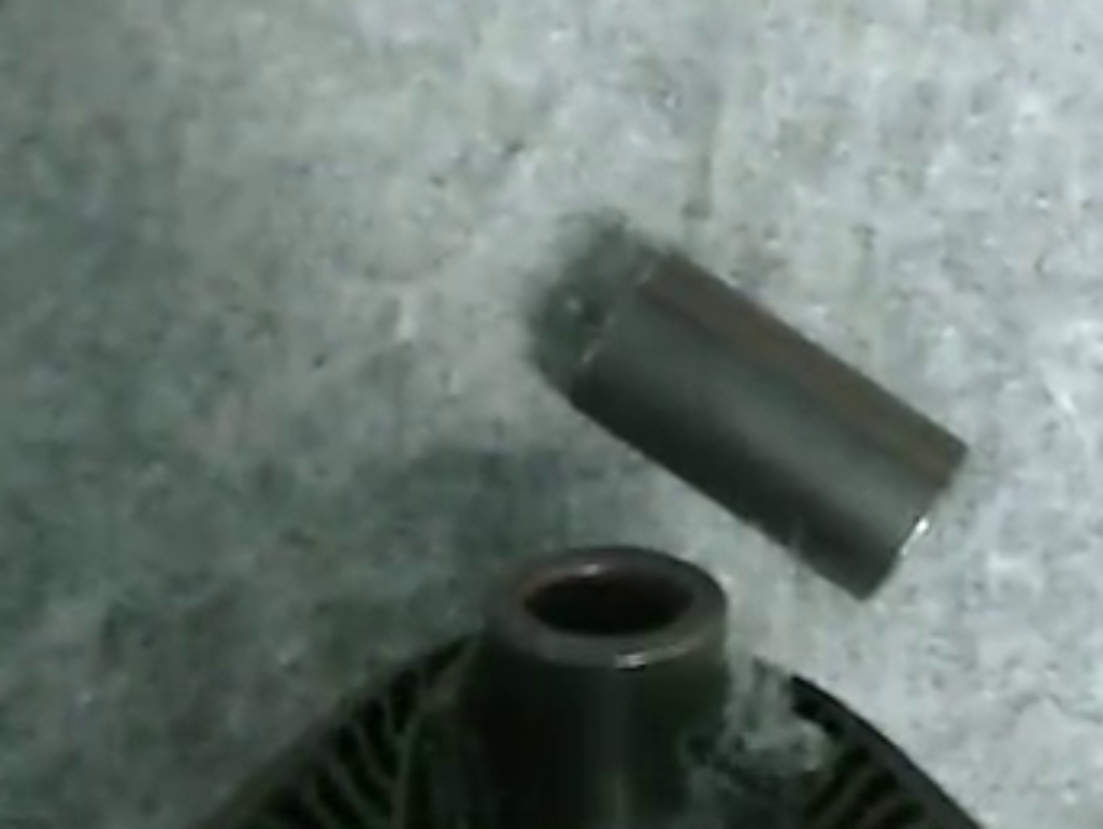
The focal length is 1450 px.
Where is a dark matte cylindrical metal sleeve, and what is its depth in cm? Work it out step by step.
Pixel: (798, 443)
Endpoints: (607, 317), (921, 527)
Span in pixels = √((921 - 607)² + (527 - 317)²) = 378 px
True span ≈ 3.3 cm
Depth = focal length × true span / span in pixels = 1450 × 3.3 / 378 = 12.7 cm
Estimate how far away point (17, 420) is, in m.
0.135
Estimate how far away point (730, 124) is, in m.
0.148
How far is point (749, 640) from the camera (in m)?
0.134
